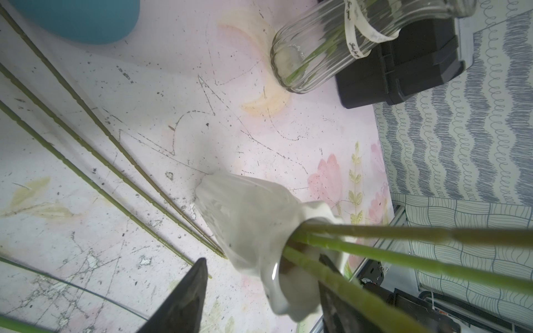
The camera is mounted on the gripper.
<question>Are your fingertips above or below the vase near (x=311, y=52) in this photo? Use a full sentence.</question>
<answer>The fingertips appear below the vase near (x=311, y=52) in the photo.</answer>
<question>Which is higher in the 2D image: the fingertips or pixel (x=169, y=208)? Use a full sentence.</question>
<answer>Pixel (x=169, y=208) is higher in the 2D image.</answer>
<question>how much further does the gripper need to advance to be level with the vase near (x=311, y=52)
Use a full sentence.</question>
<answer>The gripper's remaining advance to be level with the vase near (x=311, y=52) is 22.4 centimeters.</answer>
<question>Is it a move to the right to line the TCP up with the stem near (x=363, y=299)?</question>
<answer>Yep</answer>
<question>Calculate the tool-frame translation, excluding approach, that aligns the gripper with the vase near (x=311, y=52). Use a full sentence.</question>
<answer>The in-plane displacement from the gripper axis to the vase near (x=311, y=52) amounts to 6.6 centimeters to the right and 9.7 centimeters up.</answer>
